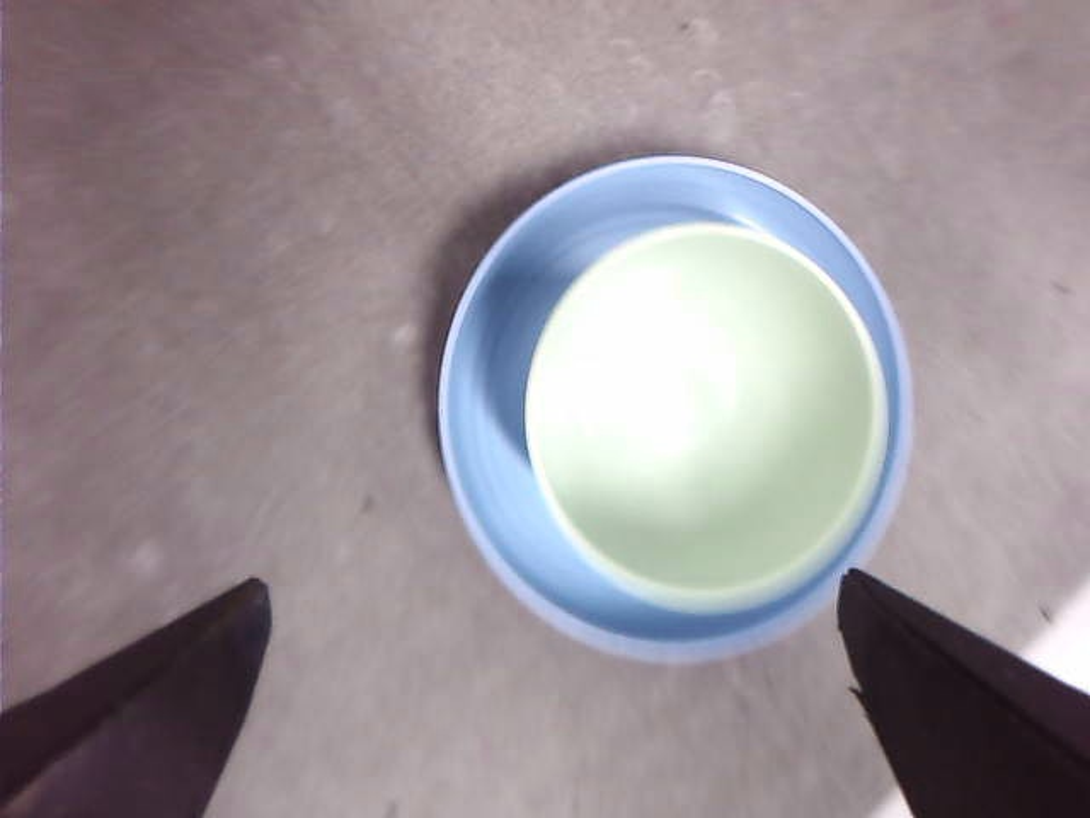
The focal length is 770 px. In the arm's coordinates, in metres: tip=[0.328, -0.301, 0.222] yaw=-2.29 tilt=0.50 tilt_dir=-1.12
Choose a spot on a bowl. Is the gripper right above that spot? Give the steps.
Bowl: pixel (709, 416)
Going straight down, the gripper lands at: (460, 532)
Offset right in the picture ≈ 0.107 m
Offset up in the picture ≈ 0.048 m
Picture right, in the arm's axes = (cos(yaw), sin(yaw)) = (cos(-2.29), sin(-2.29)) = (-0.659, -0.752)
Picture up, in the arm's axes = (-sin(yaw), cos(yaw)) = (0.752, -0.659)
Move = offset right * picture right + offset up * picture up = 0.107 * (-0.659, -0.752) + 0.048 * (0.752, -0.659) = (-0.034, -0.112) m
New position = tip + move = (0.328, -0.301) + (-0.034, -0.112) = (0.294, -0.413) m
Distance to move = sqrt((-0.034)^2 + (-0.112)^2) = 0.117 m
Lined up (within 0.02 m)? 0.117 >= 0.02, so no
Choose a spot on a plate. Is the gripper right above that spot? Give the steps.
Plate: pixel (486, 367)
Going straight down, the gripper lands at: (460, 532)
Offset right in the picture ≈ 0.008 m
Offset up in the picture ≈ 0.065 m
Picture right, in the arm's axes = (cos(yaw), sin(yaw)) = (cos(-2.29), sin(-2.29)) = (-0.659, -0.752)
Picture up, in the arm's axes = (-sin(yaw), cos(yaw)) = (0.752, -0.659)
Move = offset right * picture right + offset up * picture up = 0.008 * (-0.659, -0.752) + 0.065 * (0.752, -0.659) = (0.044, -0.049) m
New position = tip + move = (0.328, -0.301) + (0.044, -0.049) = (0.372, -0.350) m
Distance to move = sqrt(0.044^2 + (-0.049)^2) = 0.066 m
Lined up (within 0.02 m)? 0.066 >= 0.02, so no
